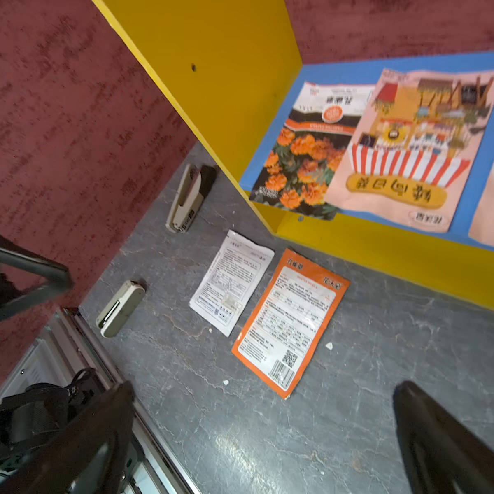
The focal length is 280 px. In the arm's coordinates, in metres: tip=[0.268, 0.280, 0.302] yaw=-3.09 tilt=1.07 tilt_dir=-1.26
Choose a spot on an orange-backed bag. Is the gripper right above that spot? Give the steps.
Orange-backed bag: at (292, 320)
Spot straight below the gripper: (365, 418)
Gap right in the image ≈ -0.078 m
Gap up in the image ≈ 0.112 m
Image right, in the arm's axes = (cos(yaw), sin(yaw)) = (cos(-3.09), sin(-3.09)) = (-0.999, -0.052)
Image up, in the arm's axes = (-sin(yaw), cos(yaw)) = (0.052, -0.999)
Move = gap right × image right + gap up × image up = -0.078 × (-0.999, -0.052) + 0.112 × (0.052, -0.999) = (0.084, -0.108) m
Goal = tip + move = (0.268, 0.280) + (0.084, -0.108) = (0.352, 0.172) m
Distance to move = √(0.084² + (-0.108)²) = 0.137 m
Lined up (within 0.02 m)? 0.137 ≥ 0.02, so no
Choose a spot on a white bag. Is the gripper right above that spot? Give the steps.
White bag: at (232, 282)
Spot straight below the gripper: (365, 418)
Gap right in the image ≈ -0.179 m
Gap up in the image ≈ 0.183 m
Image right, in the arm's axes = (cos(yaw), sin(yaw)) = (cos(-3.09), sin(-3.09)) = (-0.999, -0.052)
Image up, in the arm's axes = (-sin(yaw), cos(yaw)) = (0.052, -0.999)
Move = gap right × image right + gap up × image up = -0.179 × (-0.999, -0.052) + 0.183 × (0.052, -0.999) = (0.188, -0.174) m
Goal = tip + move = (0.268, 0.280) + (0.188, -0.174) = (0.456, 0.106) m
Distance to move = √(0.188² + (-0.174)²) = 0.256 m
Lined up (within 0.02 m)? 0.256 ≥ 0.02, so no
